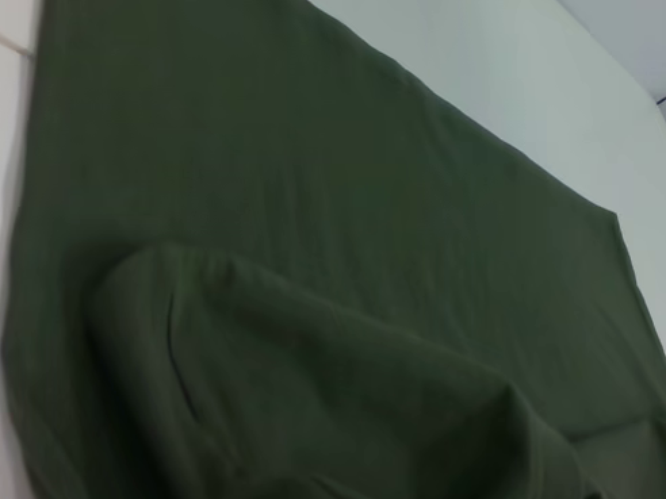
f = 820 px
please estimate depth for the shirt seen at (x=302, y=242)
36 cm
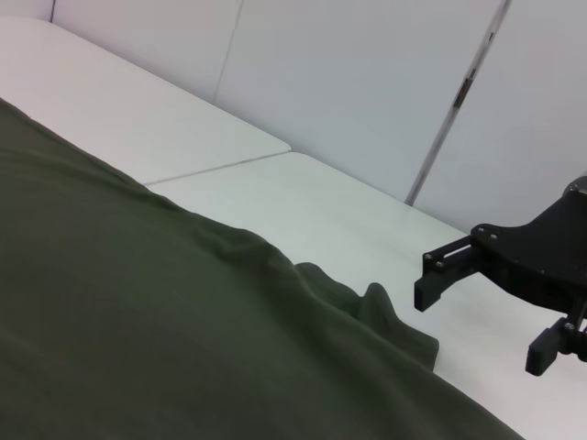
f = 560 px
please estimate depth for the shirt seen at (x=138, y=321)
38 cm
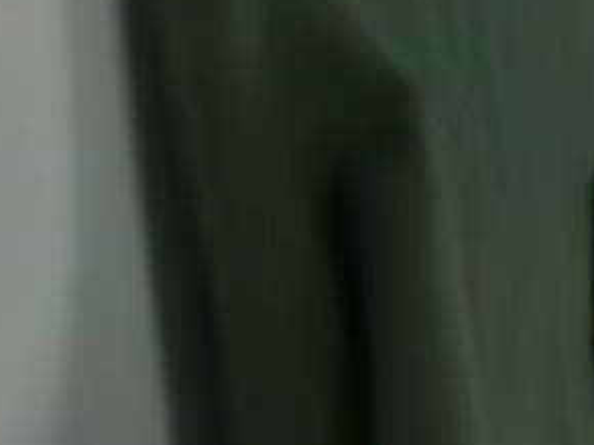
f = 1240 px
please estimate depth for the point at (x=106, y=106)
23 cm
